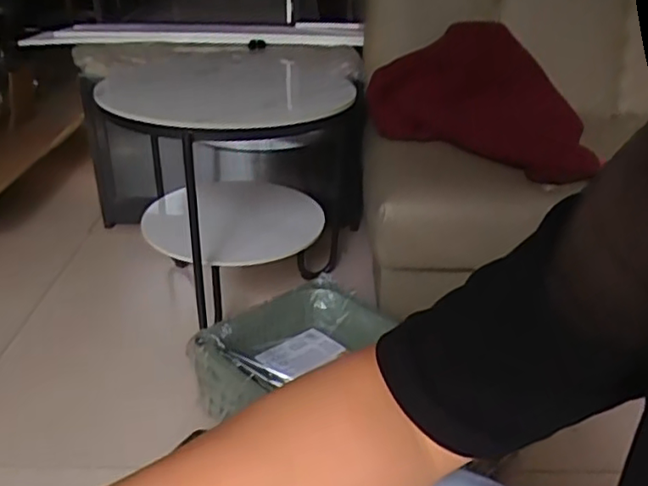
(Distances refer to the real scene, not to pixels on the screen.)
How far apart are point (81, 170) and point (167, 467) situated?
170.6 cm

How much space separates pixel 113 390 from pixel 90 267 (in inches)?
11.82

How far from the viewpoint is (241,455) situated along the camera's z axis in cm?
30.8

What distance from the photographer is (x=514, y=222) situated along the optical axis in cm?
108.3

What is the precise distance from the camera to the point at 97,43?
1.574m

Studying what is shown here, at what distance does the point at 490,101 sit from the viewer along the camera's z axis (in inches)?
54.48

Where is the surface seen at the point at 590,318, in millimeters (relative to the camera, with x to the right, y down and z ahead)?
(129, 37, 299)

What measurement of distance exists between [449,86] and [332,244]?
0.464 meters

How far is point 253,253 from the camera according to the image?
1.231m

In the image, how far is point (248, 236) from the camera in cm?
126.2

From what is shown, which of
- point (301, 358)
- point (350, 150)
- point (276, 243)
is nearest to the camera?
point (301, 358)

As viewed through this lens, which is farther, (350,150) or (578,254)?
(350,150)

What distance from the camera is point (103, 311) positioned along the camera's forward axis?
1484 mm

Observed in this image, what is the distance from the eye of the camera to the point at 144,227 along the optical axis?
1452 mm

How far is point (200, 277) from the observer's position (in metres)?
1.206

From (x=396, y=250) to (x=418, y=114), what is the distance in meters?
0.346

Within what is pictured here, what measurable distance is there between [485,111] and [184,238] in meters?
0.789

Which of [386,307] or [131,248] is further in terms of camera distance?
[131,248]

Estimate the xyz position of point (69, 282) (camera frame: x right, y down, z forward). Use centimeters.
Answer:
(-60.3, 9.4, 145.9)

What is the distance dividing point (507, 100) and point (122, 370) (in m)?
1.104

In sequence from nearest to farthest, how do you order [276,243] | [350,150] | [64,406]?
[276,243]
[64,406]
[350,150]

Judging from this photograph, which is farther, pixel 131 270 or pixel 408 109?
pixel 131 270

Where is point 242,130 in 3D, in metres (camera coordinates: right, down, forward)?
(-0.133, -0.183, 0.999)
